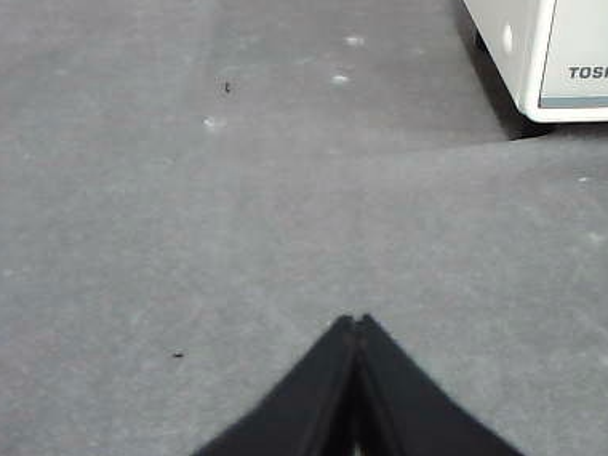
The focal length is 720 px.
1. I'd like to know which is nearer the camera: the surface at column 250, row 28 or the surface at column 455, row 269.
The surface at column 455, row 269.
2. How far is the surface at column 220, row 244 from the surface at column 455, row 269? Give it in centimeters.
10.9 centimetres.
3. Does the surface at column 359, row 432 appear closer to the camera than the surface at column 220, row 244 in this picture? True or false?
True.
